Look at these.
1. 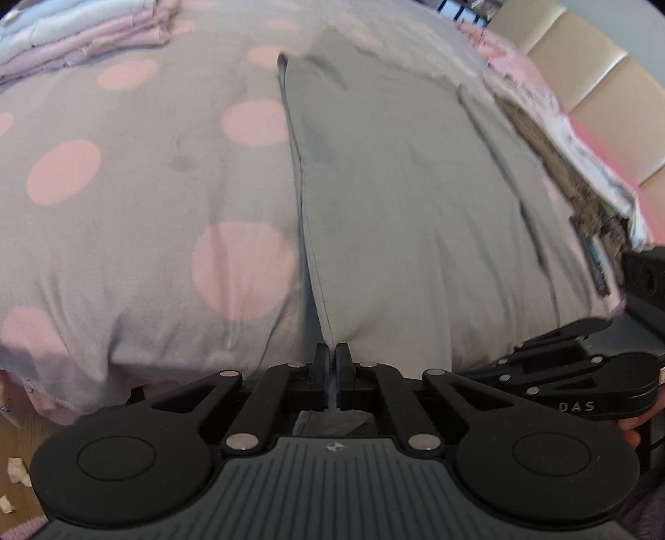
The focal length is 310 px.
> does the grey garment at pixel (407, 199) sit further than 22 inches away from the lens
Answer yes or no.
No
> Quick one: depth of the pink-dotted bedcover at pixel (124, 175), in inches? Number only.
7.3
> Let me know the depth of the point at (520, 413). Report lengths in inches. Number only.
2.4
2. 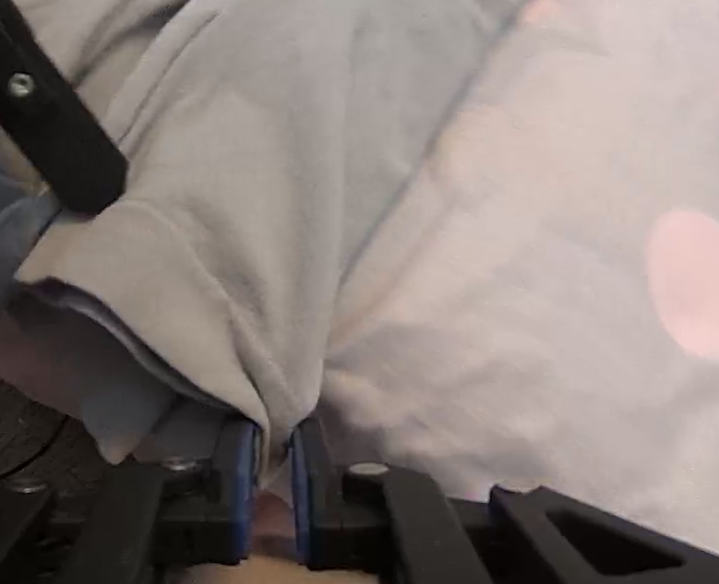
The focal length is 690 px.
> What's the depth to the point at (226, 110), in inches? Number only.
7.9
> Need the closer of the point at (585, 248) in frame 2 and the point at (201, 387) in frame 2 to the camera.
point at (201, 387) in frame 2
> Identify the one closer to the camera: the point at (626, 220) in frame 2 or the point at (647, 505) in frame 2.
point at (647, 505) in frame 2
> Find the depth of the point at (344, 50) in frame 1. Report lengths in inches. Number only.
15.2
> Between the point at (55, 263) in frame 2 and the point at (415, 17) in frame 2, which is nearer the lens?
point at (55, 263) in frame 2
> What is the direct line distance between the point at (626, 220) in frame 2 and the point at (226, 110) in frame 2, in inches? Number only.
6.7
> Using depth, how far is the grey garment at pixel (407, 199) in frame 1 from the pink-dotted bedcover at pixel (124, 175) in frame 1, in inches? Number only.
9.4
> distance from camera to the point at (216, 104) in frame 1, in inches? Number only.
9.6
